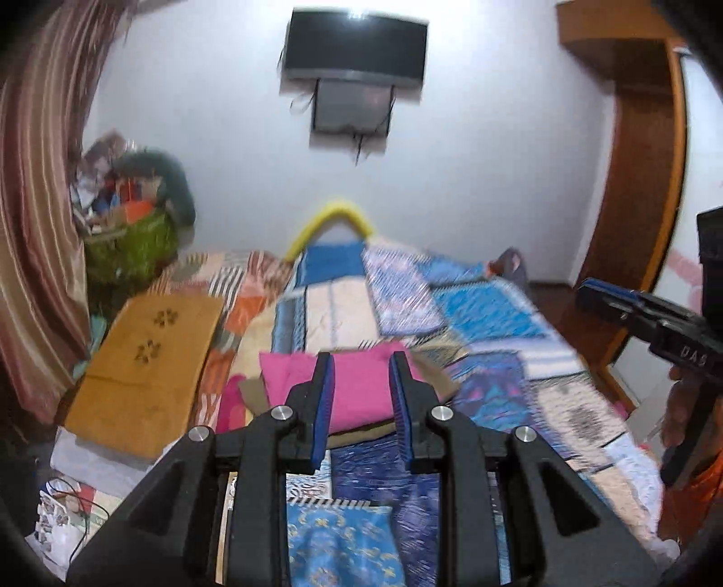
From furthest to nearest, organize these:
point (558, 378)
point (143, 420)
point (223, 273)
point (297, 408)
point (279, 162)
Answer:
1. point (279, 162)
2. point (223, 273)
3. point (558, 378)
4. point (143, 420)
5. point (297, 408)

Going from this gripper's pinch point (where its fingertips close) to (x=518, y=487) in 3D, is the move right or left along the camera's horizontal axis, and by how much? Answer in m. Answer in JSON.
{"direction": "right", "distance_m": 0.041}

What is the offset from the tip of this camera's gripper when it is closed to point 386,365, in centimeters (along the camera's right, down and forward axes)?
(4.1, 9.4, 33.8)

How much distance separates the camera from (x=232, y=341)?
0.719 metres

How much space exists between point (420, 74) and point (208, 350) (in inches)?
61.11

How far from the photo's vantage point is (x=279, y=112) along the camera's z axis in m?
1.201

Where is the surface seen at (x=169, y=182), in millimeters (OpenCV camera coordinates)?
(-1033, -581, 1139)

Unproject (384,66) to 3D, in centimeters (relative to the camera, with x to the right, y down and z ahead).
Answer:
(11.4, -115.2, 107.6)

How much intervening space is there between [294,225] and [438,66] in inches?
50.21

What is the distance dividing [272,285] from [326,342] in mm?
453

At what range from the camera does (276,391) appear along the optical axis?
0.404m

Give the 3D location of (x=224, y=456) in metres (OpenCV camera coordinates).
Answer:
(-0.039, 0.047, 0.061)

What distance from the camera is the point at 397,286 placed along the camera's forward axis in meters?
0.747

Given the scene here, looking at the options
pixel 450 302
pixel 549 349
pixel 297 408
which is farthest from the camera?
pixel 450 302

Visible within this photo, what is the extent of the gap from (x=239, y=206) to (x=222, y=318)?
0.903 m

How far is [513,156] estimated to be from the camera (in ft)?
4.800

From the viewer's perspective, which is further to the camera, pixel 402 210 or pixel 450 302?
pixel 402 210

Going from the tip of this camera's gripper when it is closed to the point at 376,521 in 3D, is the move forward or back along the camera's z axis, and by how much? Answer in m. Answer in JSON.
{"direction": "forward", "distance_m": 0.123}

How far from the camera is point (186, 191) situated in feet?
4.097

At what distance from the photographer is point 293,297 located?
0.719 metres

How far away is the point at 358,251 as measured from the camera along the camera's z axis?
2.759 feet

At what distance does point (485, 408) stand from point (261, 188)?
4.830ft

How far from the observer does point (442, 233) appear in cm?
169.5

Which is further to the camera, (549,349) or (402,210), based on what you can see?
(402,210)

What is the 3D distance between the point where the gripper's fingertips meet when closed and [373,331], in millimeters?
500

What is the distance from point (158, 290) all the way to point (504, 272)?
6.273 ft
